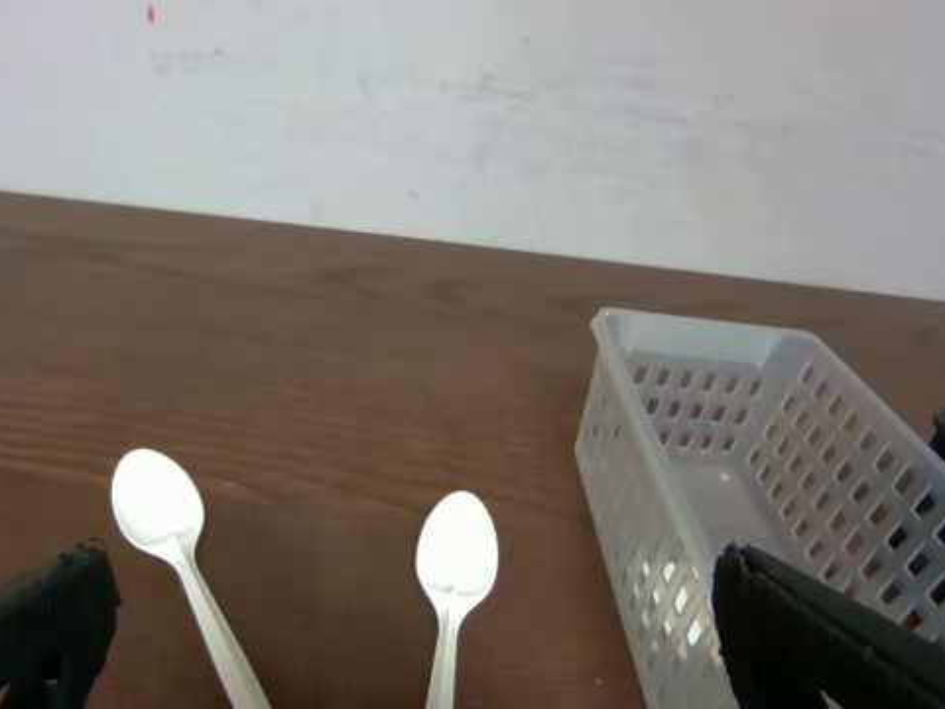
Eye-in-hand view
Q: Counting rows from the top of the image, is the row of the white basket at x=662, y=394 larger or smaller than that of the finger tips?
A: The row number is smaller for the white basket at x=662, y=394.
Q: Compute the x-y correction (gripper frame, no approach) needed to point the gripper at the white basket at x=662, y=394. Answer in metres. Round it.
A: Move the gripper 0.14 m to the right and 0.11 m down.
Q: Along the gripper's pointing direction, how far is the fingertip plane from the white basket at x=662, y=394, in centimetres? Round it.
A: 24 cm in the pointing direction.
